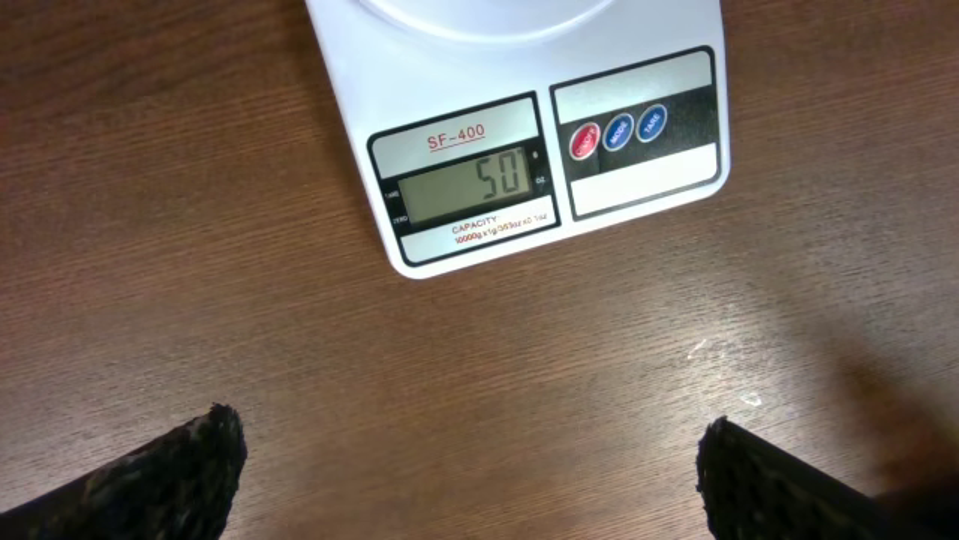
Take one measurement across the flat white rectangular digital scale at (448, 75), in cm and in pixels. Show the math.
Physical size ≈ 15.6 cm
Edge pixels: (349, 139), (728, 139)
Size in the image = 728 − 349 = 379 px
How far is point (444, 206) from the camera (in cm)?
19.8
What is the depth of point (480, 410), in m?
0.239
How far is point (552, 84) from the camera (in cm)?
18.8
